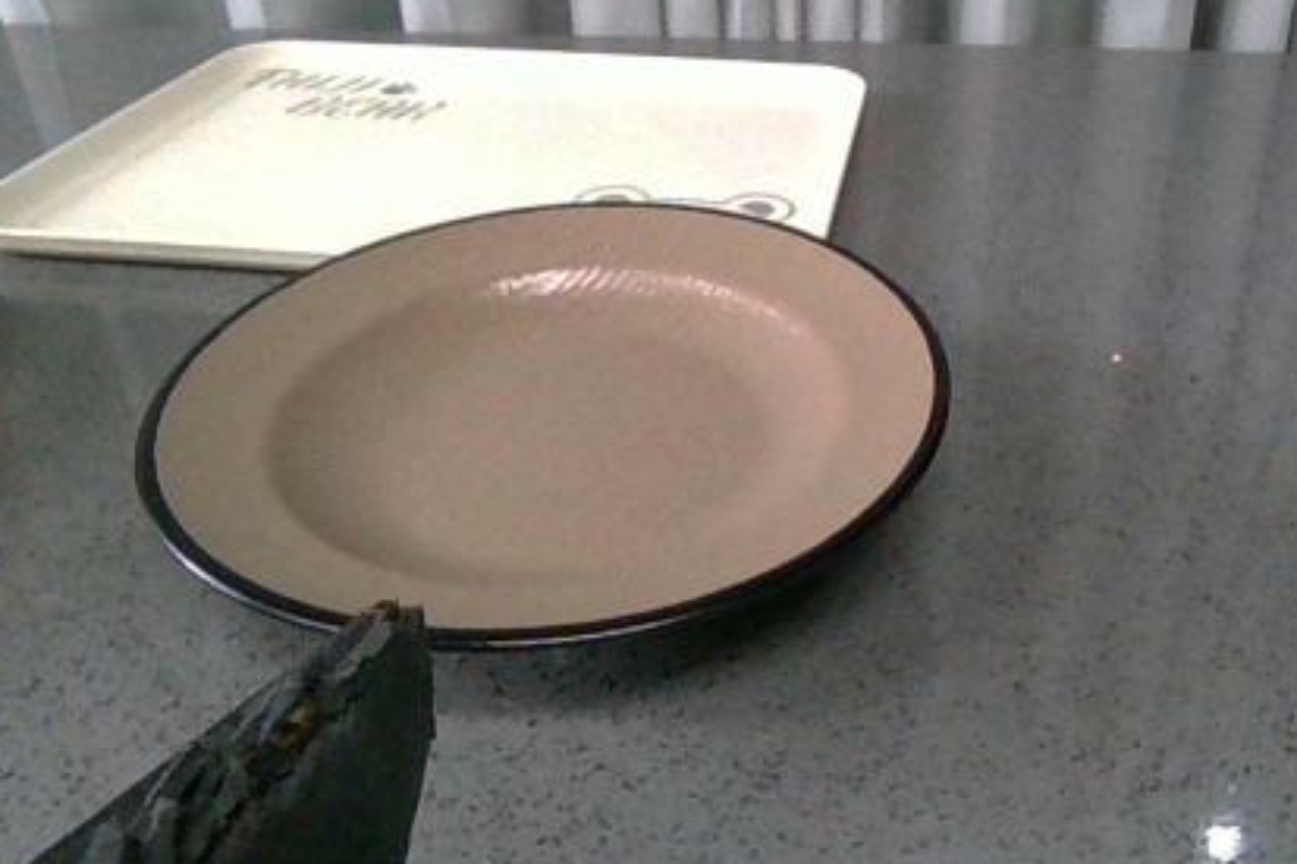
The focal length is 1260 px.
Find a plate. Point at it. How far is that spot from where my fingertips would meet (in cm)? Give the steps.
Where the fingertips would meet: at (913, 642), depth ≈ 10.0 cm
Plate: at (566, 422), depth ≈ 39.3 cm
Forward = object depth − fingertip depth = 39.3 − 10.0 = 29.3 cm
Right of the fingertips ≈ -8.6 cm
Down from the fingertips ≈ -0.3 cm
Total distance = √(forward² + right² + down²) = √(29.3² + (-8.6)² + (-0.3)²) = 30.5 cm
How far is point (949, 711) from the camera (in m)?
0.311
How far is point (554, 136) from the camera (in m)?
0.639
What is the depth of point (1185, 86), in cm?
72.4
